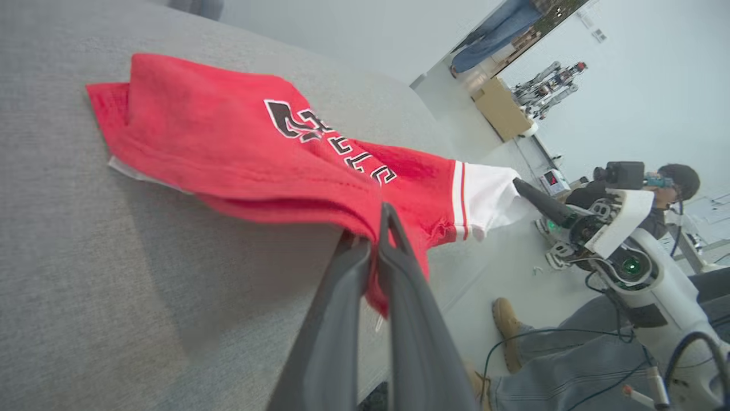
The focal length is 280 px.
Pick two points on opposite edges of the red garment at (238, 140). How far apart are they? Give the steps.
Real size ≈ 38.9 cm
Edges: (87, 90), (490, 225)
Size in pixels = √((490 − 87)² + (225 − 90)²) = 425 px
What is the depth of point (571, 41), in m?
3.23
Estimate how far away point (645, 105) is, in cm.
301.6
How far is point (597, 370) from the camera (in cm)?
60.1
